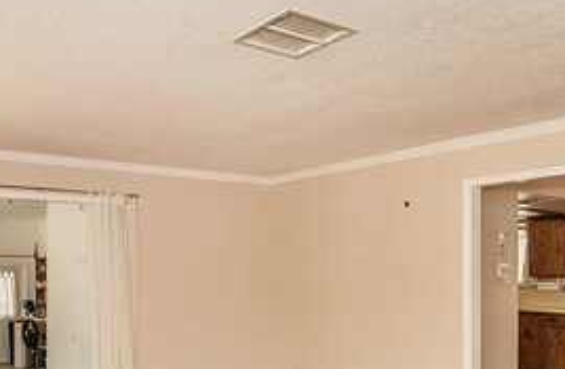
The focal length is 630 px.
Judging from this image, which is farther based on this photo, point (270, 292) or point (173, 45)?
point (270, 292)

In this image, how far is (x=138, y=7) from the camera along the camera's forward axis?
288 centimetres

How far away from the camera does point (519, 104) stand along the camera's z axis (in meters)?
4.66

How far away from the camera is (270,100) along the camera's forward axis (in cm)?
443

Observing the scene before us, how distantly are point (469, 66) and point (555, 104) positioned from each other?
117 cm

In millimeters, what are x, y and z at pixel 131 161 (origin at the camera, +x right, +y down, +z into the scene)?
(-1568, -221, 6480)

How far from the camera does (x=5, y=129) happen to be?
4.99 m

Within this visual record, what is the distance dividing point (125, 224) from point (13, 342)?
4.83 meters

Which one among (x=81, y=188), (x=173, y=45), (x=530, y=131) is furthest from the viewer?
(x=81, y=188)

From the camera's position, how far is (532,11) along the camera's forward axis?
123 inches

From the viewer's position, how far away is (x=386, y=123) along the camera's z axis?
5165 mm

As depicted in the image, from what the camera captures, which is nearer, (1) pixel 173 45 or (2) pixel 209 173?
(1) pixel 173 45

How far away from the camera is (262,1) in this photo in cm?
287

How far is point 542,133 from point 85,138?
3684mm

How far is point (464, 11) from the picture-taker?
10.1ft

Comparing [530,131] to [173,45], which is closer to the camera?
[173,45]

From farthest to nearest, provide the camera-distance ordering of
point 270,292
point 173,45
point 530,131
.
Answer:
point 270,292
point 530,131
point 173,45

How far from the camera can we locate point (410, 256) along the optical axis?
20.1ft

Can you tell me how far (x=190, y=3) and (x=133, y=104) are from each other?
66.6 inches

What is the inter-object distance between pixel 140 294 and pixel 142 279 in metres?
0.16

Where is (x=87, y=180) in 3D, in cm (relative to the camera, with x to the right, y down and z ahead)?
(-200, -3, 636)

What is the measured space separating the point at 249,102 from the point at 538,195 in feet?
14.1

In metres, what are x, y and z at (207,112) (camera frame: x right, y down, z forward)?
(-0.56, -0.50, 4.70)
